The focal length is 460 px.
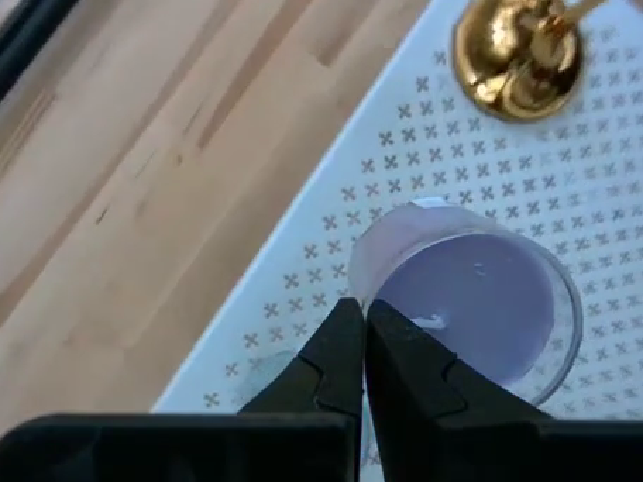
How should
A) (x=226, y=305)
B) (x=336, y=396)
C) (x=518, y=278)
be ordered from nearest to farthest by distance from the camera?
(x=336, y=396) → (x=518, y=278) → (x=226, y=305)

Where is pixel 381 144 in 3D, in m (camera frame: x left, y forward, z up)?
(-0.028, 0.216, 0.045)

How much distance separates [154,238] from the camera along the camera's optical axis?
34.8cm

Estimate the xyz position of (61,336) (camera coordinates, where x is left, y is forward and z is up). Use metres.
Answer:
(0.194, 0.337, -0.071)

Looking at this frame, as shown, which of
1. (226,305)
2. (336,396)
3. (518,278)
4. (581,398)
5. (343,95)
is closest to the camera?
(336,396)

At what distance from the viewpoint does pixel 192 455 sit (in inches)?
1.39

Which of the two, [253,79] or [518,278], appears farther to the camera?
[253,79]

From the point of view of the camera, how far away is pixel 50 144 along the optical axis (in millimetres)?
339

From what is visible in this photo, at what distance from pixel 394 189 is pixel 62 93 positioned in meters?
0.274

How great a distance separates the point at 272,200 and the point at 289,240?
0.518ft

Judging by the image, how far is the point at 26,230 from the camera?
33.5 centimetres

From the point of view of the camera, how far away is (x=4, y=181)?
13.14 inches

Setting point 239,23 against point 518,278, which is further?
point 239,23

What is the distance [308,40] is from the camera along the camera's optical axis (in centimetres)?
36.9

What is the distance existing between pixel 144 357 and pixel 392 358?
12.38 inches

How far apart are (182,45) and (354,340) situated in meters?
0.340

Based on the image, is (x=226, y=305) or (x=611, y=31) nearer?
(x=226, y=305)

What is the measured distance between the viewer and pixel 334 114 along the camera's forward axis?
371 millimetres

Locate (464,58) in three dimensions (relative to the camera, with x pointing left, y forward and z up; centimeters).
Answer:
(-6.8, 21.9, 8.7)

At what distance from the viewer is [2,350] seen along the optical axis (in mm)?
331

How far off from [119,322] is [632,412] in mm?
333

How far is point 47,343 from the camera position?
0.335 m
